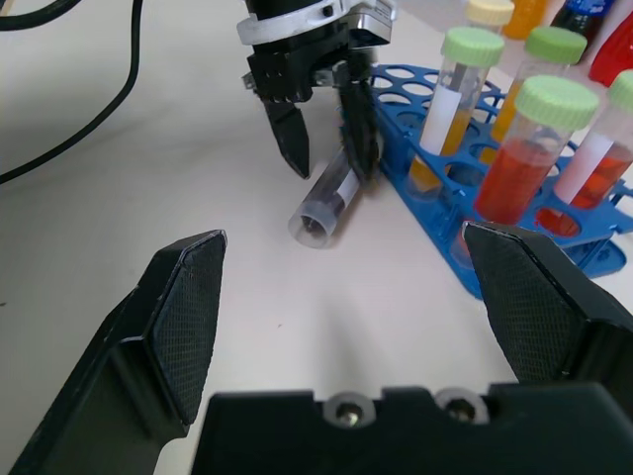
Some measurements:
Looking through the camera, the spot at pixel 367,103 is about 9.7 inches away.
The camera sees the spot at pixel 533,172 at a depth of 7.5 inches.
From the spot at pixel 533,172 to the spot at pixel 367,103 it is 4.2 inches.
